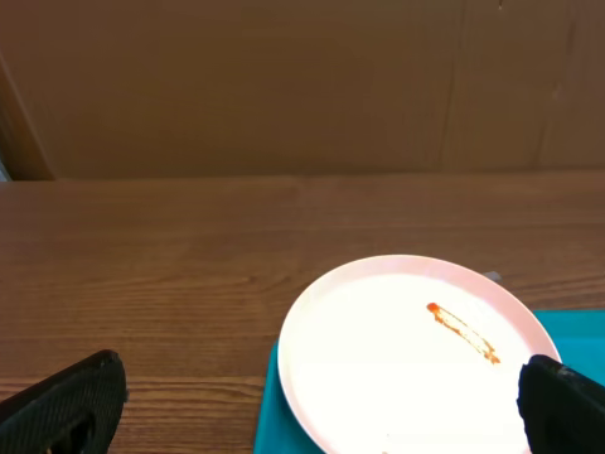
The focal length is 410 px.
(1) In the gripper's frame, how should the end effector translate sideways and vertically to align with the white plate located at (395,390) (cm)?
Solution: right by 5.0 centimetres and down by 15.4 centimetres
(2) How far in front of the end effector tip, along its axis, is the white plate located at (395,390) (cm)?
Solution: about 13.5 centimetres
